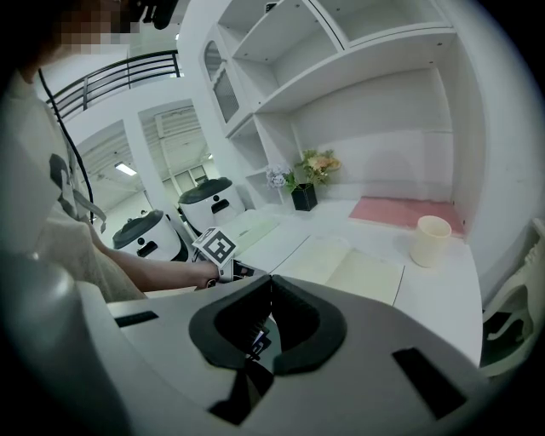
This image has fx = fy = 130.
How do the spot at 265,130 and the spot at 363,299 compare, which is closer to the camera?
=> spot at 363,299
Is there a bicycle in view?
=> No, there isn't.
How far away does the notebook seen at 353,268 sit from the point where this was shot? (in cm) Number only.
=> 26.9
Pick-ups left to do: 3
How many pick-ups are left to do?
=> There are 3 pick-ups left to do.
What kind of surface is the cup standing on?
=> A white desk
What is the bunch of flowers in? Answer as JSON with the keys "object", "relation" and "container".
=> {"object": "flowers", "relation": "in", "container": "black vase"}
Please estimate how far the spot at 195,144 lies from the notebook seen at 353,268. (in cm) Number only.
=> 445.5
